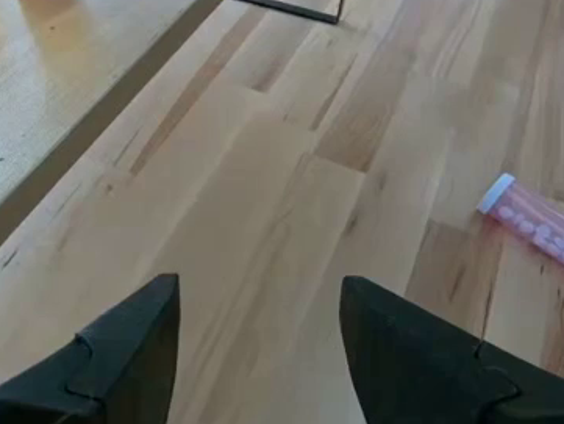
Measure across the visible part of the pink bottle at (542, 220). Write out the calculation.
True size ≈ 2.2 cm
Endpoints: (528, 240), (552, 207)
Apparent size = √((552 - 528)² + (240 - 207)²) = 41 px
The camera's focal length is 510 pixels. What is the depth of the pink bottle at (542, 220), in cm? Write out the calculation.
Distance = focal length · true size / apparent size = 510 · 2.2 / 41 = 27.4 cm
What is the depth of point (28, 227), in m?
0.308
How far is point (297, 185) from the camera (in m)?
0.325
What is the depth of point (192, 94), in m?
0.380
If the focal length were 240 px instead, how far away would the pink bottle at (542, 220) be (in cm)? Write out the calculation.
Distance = focal length · true size / apparent size = 240 · 2.2 / 41 = 12.9 cm
